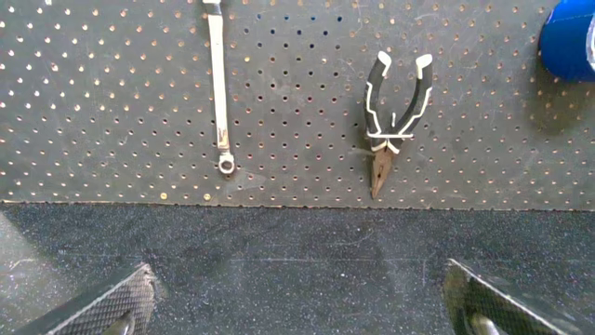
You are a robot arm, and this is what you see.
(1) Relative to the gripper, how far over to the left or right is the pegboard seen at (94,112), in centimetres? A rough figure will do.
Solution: 23 cm to the left
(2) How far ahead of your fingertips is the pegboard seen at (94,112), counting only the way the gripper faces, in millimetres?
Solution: around 235 mm
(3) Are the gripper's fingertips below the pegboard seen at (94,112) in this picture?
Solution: yes
